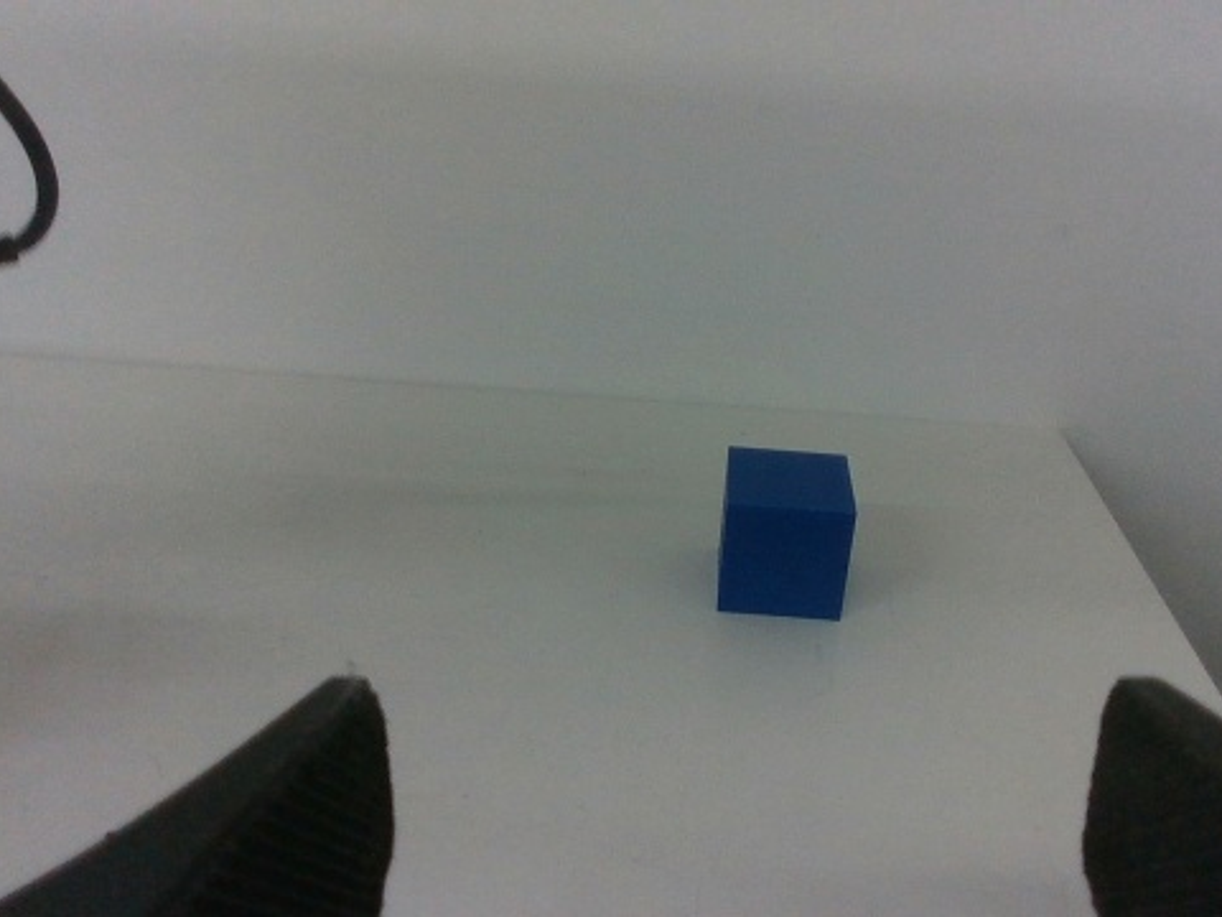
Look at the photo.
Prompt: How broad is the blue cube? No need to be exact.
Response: About 5 cm

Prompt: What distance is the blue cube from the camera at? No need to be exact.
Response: About 44 cm

